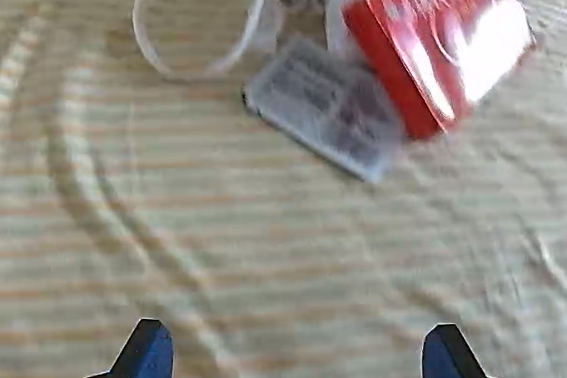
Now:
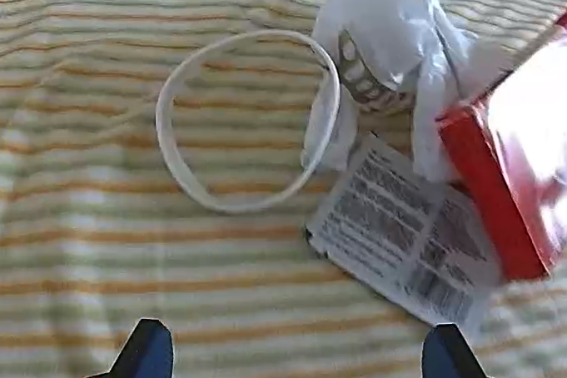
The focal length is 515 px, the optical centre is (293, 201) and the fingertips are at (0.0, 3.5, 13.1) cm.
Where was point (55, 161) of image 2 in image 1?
[56, 50]
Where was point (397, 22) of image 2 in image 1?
out of view
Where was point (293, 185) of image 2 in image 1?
[229, 58]
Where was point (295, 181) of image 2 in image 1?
[231, 56]
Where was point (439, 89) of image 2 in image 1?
out of view
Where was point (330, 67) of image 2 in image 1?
out of view
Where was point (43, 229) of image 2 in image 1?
[45, 94]
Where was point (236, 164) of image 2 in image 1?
[191, 51]
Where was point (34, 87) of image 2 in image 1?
[41, 4]
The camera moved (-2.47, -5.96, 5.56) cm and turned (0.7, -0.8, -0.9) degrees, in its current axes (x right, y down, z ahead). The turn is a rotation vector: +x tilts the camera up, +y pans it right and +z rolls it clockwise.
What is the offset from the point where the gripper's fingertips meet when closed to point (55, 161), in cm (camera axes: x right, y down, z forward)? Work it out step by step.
Same point in image 1: (56, 50)
Lens distortion: too large to triangulate
Depth: about 18.0 cm
Right of the camera: about -9.0 cm
Down from the camera: about -1.5 cm
Offset = (right, down, depth) - fingertips = (-9.0, -1.5, 18.0) - (0.0, 3.5, 13.1) = (-9.0, -5.0, 4.9) cm
If I closed now, would that point be between the fingertips? no
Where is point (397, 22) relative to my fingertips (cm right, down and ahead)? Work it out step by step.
Same point in image 1: out of view, so can't triangulate
Depth: about 16.6 cm
Right of the camera: about 3.6 cm
Down from the camera: about -6.1 cm
Offset = (right, down, depth) - fingertips = (3.6, -6.1, 16.6) - (0.0, 3.5, 13.1) = (3.6, -9.6, 3.5) cm
If I closed now, would that point be between the fingertips? no
